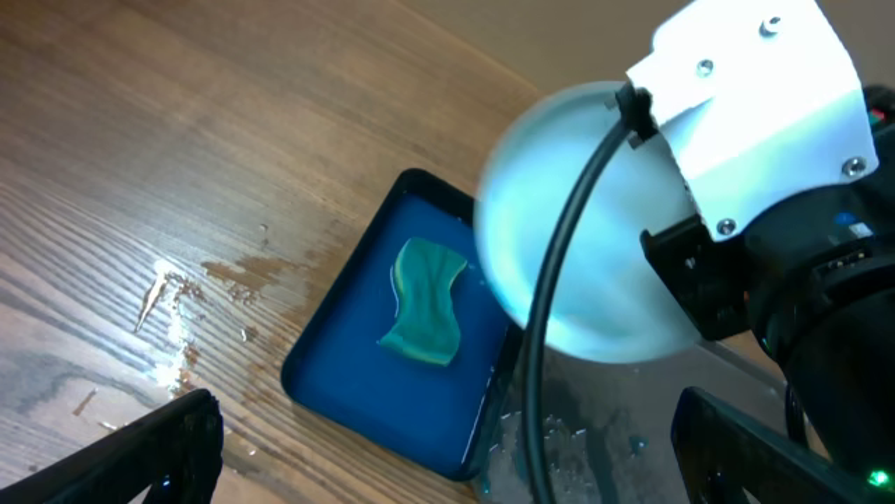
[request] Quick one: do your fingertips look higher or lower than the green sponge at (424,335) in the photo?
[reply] lower
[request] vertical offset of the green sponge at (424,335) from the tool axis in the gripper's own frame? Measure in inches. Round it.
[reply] down by 7 in
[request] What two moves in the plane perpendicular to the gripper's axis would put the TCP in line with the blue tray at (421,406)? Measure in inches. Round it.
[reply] left by 1 in, then down by 9 in
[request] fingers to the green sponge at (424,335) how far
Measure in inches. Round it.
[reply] 13 in
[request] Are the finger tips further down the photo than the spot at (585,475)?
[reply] no
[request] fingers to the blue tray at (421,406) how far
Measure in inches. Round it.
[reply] 13 in
